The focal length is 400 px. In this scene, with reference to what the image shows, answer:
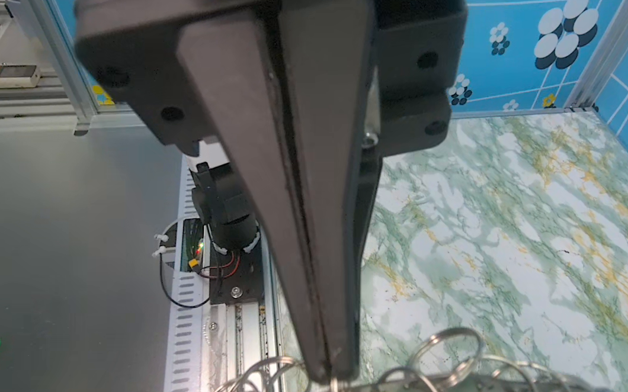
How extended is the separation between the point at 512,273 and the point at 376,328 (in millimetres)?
227

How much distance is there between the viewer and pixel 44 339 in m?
0.489

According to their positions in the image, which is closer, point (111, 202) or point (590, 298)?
point (590, 298)

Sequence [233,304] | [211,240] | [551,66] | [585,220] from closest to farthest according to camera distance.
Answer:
[233,304] < [211,240] < [585,220] < [551,66]

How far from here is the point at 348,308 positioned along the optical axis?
0.088 meters

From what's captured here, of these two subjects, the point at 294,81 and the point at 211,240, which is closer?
the point at 294,81

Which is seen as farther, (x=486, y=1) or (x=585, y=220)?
(x=486, y=1)

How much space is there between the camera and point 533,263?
0.573 metres

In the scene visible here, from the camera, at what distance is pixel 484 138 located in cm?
76.7

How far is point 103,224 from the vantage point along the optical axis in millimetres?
606

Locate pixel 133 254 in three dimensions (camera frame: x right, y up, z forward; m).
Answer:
(-0.247, -0.079, 0.572)

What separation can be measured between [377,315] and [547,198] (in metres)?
0.382

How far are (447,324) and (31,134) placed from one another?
0.730 m

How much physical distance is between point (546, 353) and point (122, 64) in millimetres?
559

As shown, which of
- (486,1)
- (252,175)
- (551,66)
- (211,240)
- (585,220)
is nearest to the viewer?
(252,175)

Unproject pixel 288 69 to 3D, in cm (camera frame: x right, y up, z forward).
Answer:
(-0.5, 2.7, 9.5)

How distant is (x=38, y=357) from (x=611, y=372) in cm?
70.1

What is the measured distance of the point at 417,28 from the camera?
11.6 centimetres

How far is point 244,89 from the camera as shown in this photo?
96 millimetres

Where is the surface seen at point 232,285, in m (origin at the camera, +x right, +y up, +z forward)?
(-0.106, -0.115, 0.537)

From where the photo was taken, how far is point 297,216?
0.093 metres

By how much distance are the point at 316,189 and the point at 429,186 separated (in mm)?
617

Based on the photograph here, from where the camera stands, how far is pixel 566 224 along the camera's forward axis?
2.049 ft
